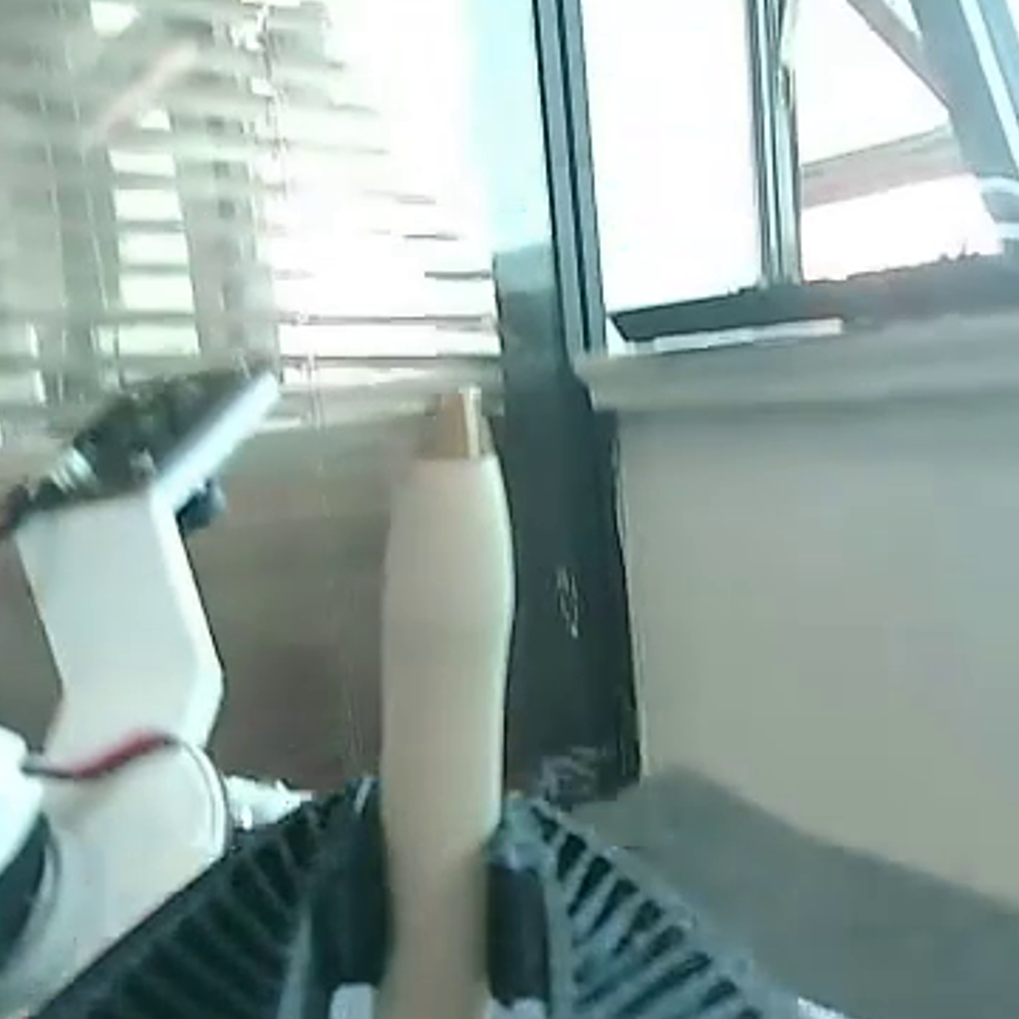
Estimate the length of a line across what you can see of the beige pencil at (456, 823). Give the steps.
Real size ≈ 1.1 cm
Opposite edges: (383, 819), (496, 826)
Apparent size = √((496 − 383)² + (826 − 819)²) = 113 px
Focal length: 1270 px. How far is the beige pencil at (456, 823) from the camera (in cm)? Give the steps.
Distance = focal length × real size ÷ apparent size = 1270 × 1.1 ÷ 113 = 12.4 cm
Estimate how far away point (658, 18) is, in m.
0.789
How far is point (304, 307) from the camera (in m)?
0.781
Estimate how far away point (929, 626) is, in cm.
66.6
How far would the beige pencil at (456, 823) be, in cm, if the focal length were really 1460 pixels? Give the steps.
Distance = focal length × real size ÷ apparent size = 1460 × 1.1 ÷ 113 = 14.2 cm
